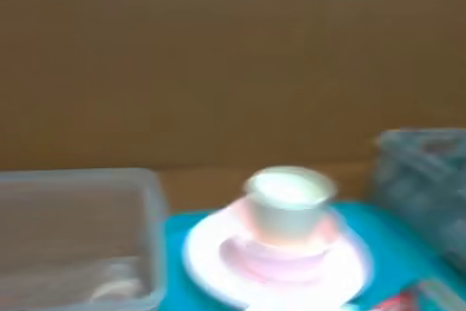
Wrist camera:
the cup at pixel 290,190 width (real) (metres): 0.076
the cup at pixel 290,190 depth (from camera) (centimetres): 38.5
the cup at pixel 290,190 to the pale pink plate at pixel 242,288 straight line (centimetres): 10.6
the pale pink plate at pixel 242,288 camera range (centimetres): 35.9
